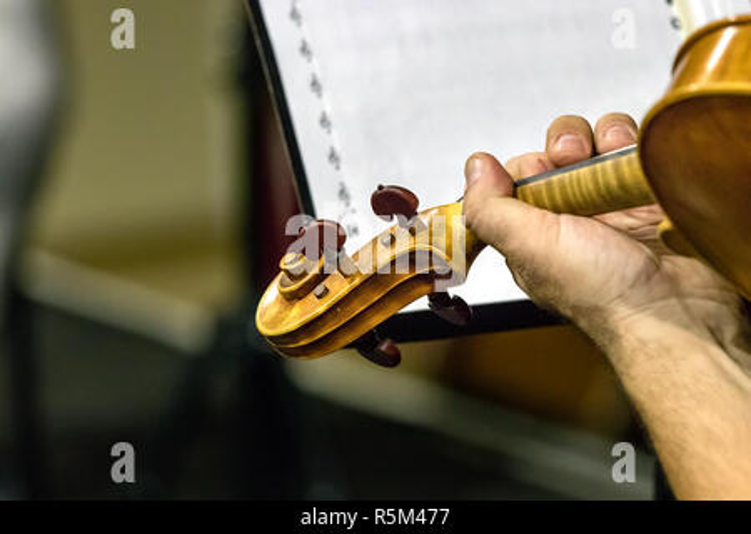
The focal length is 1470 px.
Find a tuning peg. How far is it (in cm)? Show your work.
Pixel: (321, 239)
Edge pixels: (296, 247), (344, 232)
Size in pixels = sqrt((344 - 296)^2 + (247 - 232)^2) = 50 px
Real size: about 2.3 cm
Depth = focal length * real size / size in pixels = 1470 * 2.3 / 50 = 67.6 cm
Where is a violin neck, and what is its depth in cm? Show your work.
Pixel: (589, 186)
Edge pixels: (516, 196), (645, 179)
Size in pixels = sqrt((645 - 516)^2 + (196 - 179)^2) = 130 px
Real size: about 5.2 cm
Depth = focal length * real size / size in pixels = 1470 * 5.2 / 130 = 58.8 cm
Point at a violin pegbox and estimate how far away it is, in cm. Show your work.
Pixel: (367, 279)
Edge pixels: (259, 331), (468, 231)
Size in pixels = sqrt((468 - 259)^2 + (331 - 231)^2) = 232 px
Real size: about 10.3 cm
Depth = focal length * real size / size in pixels = 1470 * 10.3 / 232 = 65.3 cm
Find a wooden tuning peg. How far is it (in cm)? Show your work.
Pixel: (379, 349)
Edge pixels: (357, 339), (401, 359)
Size in pixels = sqrt((401 - 357)^2 + (359 - 339)^2) = 48 px
Real size: about 2.1 cm
Depth = focal length * real size / size in pixels = 1470 * 2.1 / 48 = 64.3 cm
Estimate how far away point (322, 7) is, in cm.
71.4
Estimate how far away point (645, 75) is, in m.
0.743
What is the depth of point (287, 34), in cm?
71.6
